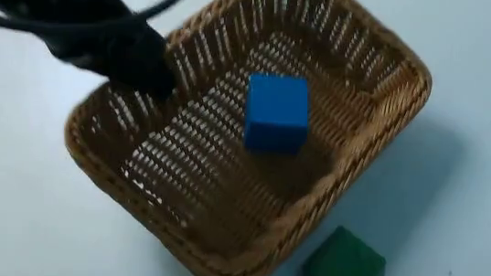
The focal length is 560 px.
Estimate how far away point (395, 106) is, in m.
0.514
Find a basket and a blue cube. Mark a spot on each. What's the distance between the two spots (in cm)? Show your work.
Basket: pixel (411, 75), depth ≈ 52.1 cm
Blue cube: pixel (277, 111), depth ≈ 50.4 cm
Offset across the image ≈ 13.0 cm
Depth offset = 52.1 - 50.4 = 1.7 cm
Distance = sqrt(offset across the image^2 + depth offset^2) = sqrt(13.0^2 + 1.7^2) = 13.1 cm
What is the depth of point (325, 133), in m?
0.561
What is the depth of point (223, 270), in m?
0.405
